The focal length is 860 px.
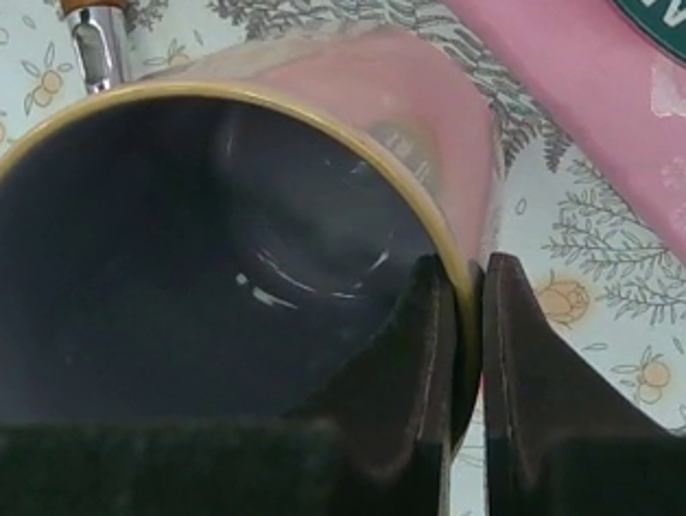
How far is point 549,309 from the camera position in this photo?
1.069ft

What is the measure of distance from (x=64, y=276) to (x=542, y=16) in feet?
0.66

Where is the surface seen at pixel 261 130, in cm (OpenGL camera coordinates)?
(-1.9, 3.1, -21.1)

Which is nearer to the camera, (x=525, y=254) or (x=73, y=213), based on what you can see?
(x=73, y=213)

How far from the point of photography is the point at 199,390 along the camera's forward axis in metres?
0.19

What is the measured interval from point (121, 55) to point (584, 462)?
340mm

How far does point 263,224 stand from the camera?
21.6 cm

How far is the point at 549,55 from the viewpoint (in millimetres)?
299

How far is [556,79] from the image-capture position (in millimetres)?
299

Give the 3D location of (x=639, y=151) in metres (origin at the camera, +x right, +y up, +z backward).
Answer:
(0.106, 0.037, -0.294)

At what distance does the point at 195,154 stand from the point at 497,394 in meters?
0.13

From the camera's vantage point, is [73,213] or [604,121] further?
[604,121]

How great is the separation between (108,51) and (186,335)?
18.9 centimetres

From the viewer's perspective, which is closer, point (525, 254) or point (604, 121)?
point (604, 121)

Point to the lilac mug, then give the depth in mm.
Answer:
(175, 265), 199 mm

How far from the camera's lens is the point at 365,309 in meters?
0.21

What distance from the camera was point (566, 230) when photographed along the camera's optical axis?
1.048ft

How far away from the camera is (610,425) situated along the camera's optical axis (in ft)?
0.26
